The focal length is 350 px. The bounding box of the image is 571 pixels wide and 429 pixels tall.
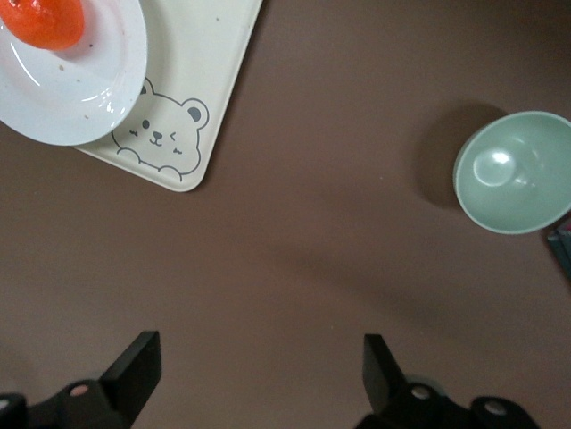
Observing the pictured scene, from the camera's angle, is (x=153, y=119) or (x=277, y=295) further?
(x=277, y=295)

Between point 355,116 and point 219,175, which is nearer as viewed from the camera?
point 355,116

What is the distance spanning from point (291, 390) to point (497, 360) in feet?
0.93

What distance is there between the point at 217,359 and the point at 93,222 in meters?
0.26

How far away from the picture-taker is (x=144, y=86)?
396 millimetres

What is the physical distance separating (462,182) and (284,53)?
23.7cm

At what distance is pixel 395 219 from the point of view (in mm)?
412

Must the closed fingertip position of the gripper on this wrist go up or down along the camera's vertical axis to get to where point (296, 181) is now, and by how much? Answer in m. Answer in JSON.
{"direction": "up", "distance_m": 0.100}

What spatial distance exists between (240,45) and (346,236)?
0.25 metres

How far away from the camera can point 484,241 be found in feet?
1.34

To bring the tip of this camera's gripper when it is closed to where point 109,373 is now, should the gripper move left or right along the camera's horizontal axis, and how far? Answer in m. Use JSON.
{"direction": "left", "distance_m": 0.050}

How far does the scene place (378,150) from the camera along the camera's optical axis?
1.281ft

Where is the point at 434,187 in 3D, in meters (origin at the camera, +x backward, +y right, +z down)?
(-0.396, 0.168, -0.033)

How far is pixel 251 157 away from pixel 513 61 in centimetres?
29.4

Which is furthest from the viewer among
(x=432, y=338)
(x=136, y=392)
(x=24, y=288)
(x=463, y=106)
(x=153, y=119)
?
(x=24, y=288)

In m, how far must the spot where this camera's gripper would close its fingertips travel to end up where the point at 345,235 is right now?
0.28

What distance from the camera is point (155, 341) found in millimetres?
145

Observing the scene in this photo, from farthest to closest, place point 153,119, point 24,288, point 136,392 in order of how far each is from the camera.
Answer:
point 24,288
point 153,119
point 136,392

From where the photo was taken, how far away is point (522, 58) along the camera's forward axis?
1.139 ft

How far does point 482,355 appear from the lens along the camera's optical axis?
1.489 ft

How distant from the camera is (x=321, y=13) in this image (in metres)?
0.36

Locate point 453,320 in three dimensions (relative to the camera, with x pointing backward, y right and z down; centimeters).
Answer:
(-44.4, 21.5, 13.5)

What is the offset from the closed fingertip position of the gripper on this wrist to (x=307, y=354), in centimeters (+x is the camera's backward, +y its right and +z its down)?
(-31.9, 3.8, 13.4)

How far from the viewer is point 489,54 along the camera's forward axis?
13.76 inches

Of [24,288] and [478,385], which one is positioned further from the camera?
[24,288]

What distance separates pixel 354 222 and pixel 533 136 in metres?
0.20

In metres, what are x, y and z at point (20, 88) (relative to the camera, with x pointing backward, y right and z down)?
(-0.403, -0.315, -0.151)
